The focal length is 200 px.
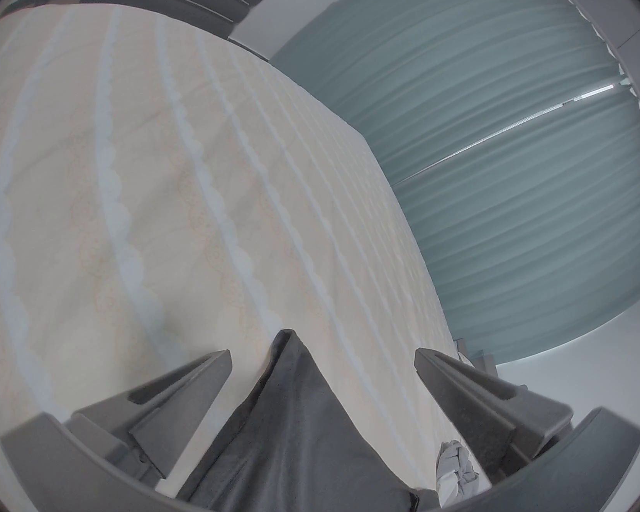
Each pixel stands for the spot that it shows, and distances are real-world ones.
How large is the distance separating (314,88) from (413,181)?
1.07 meters

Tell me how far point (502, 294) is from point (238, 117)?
170.5 cm

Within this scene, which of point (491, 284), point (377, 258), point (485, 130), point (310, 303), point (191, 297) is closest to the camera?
point (191, 297)

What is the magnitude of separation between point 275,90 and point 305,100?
164 mm

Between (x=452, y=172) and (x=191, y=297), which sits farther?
(x=452, y=172)

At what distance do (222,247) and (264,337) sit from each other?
0.252 feet

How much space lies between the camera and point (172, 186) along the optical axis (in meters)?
0.12

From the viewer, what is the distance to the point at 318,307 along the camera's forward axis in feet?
0.67

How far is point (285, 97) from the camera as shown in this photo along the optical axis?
35.8cm

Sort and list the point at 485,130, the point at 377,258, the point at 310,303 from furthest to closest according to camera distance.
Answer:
the point at 485,130
the point at 377,258
the point at 310,303

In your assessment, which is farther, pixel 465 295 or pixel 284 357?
pixel 465 295

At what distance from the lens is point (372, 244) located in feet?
1.32

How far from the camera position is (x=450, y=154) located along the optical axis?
1.03m

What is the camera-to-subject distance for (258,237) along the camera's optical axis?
17.6cm

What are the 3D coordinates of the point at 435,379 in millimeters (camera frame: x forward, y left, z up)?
(69, -48, -52)

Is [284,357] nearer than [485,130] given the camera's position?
Yes

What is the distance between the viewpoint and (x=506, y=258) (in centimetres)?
102.8

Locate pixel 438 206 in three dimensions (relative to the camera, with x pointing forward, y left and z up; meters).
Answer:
(1.171, -0.773, 0.326)

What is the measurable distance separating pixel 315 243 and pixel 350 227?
0.12 m

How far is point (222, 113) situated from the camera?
0.19 meters

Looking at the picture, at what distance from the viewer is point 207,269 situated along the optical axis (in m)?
0.13

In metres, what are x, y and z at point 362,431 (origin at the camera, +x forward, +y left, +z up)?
(0.177, -0.048, -0.198)

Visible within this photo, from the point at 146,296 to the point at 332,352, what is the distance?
6.65 inches
